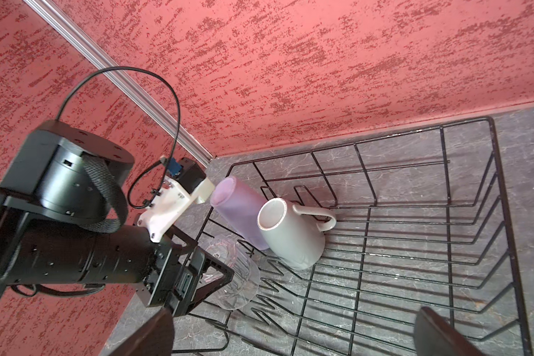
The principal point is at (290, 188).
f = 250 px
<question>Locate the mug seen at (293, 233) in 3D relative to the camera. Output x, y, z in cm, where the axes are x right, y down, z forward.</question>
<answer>[0.4, 6.7, 35.7]</answer>
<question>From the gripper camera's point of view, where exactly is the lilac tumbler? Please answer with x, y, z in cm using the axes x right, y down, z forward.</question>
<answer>[-8.8, 2.7, 40.8]</answer>
